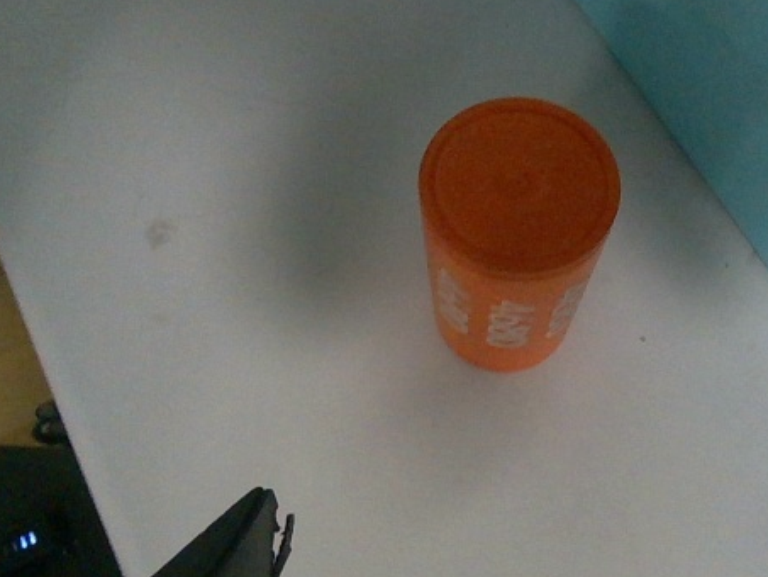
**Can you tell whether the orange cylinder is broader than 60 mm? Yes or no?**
no

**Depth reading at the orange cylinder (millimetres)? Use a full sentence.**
In camera coordinates, the orange cylinder has a depth of 149 mm.

